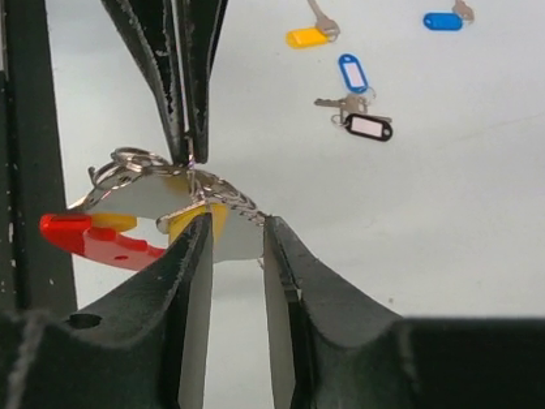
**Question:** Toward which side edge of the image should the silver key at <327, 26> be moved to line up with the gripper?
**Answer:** Left

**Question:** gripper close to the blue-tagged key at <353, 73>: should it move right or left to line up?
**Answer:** Right

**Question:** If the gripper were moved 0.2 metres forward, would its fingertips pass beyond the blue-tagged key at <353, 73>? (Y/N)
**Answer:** N

